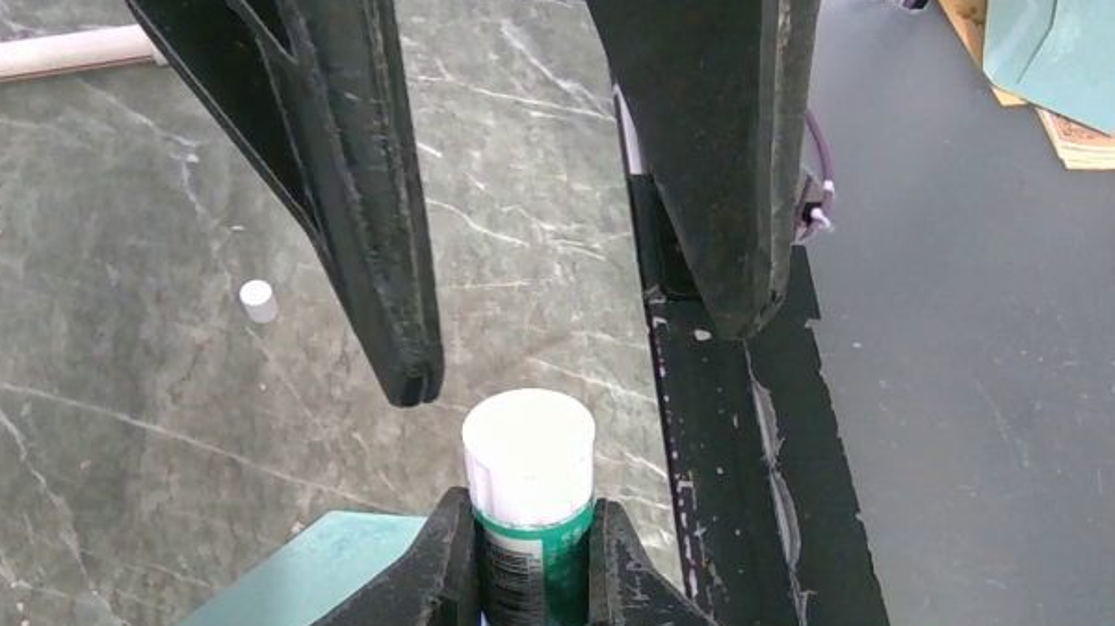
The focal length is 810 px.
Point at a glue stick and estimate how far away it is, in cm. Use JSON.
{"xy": [530, 428], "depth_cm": 11.7}
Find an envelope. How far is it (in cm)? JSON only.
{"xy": [1065, 15], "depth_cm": 76.0}
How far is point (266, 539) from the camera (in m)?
0.460
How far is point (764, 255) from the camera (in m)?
0.110
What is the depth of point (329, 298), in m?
0.538
